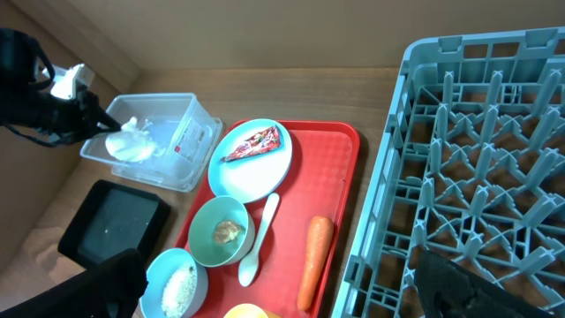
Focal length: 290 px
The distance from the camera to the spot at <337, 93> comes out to 563 millimeters.
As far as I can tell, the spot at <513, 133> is 379 millimeters from the camera.
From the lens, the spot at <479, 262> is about 331 millimeters away.
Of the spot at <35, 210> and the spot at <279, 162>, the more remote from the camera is the spot at <35, 210>.
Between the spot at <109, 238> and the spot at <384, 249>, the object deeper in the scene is the spot at <109, 238>.
